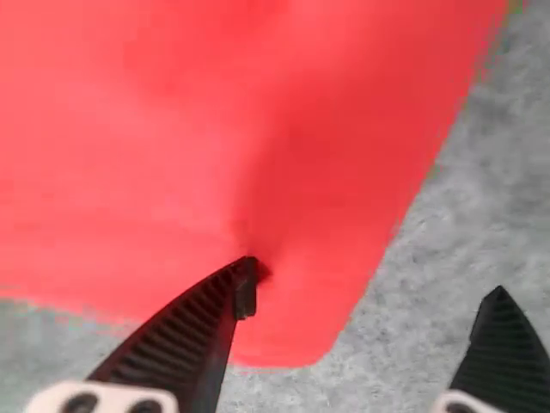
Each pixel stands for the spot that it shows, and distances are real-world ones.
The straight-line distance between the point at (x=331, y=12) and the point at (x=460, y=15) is four centimetres.
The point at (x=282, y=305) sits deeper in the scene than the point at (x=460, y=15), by six centimetres.
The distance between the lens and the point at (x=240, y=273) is thirteen centimetres.
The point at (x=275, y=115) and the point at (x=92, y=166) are six centimetres apart.
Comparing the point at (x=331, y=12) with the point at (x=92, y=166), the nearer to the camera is the point at (x=331, y=12).
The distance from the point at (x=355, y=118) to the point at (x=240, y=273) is six centimetres.
